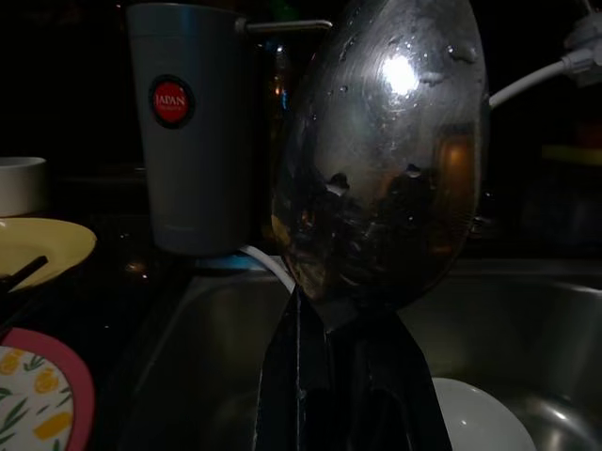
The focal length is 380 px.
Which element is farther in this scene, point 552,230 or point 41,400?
point 552,230

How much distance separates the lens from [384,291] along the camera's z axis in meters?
0.07

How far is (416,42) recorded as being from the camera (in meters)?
0.06

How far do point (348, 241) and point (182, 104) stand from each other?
35.8 cm

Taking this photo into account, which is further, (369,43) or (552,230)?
(552,230)

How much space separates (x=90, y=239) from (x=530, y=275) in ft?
1.62

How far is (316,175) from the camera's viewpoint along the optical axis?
0.07 metres

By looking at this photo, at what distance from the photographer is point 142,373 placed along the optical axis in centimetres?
27.4

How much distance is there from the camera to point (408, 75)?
63 millimetres

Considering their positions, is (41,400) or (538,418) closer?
(41,400)

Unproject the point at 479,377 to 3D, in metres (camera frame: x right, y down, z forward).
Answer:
(0.222, 0.196, 0.466)

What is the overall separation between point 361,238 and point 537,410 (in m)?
0.52

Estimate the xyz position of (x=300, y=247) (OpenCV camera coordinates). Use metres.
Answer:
(0.000, 0.005, 0.073)

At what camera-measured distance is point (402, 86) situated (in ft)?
0.21

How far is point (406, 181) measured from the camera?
0.06m

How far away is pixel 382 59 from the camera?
65mm

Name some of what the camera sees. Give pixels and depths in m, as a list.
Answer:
- wet metal spoon [381, 150]: 0.063 m

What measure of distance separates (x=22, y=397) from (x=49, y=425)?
0.090ft
